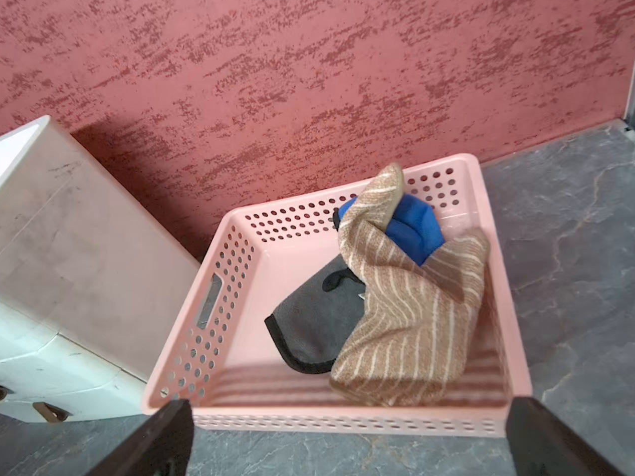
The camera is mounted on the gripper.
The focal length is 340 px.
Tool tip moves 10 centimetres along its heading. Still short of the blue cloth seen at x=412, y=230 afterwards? yes
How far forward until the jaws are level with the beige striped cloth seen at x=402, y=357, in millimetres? 143 millimetres
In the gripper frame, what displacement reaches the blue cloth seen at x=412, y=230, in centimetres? 7.7 centimetres right, 9.2 centimetres down and 29.5 centimetres forward
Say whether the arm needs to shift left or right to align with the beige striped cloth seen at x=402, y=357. right
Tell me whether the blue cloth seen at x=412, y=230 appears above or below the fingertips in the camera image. above
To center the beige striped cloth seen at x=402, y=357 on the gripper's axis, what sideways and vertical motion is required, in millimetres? 46 millimetres right and 125 millimetres down
